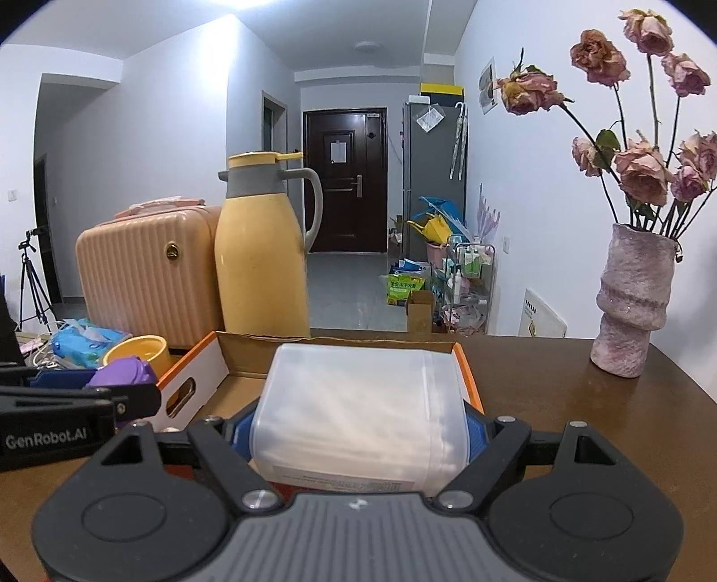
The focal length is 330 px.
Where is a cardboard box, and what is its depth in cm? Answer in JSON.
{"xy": [421, 301], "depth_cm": 221.9}
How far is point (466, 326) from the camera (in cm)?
209.9
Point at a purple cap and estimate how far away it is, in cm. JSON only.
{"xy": [125, 370], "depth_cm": 15.9}
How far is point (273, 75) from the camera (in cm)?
295.7
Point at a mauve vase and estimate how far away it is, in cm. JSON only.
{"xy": [633, 297], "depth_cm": 37.3}
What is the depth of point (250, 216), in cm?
43.2
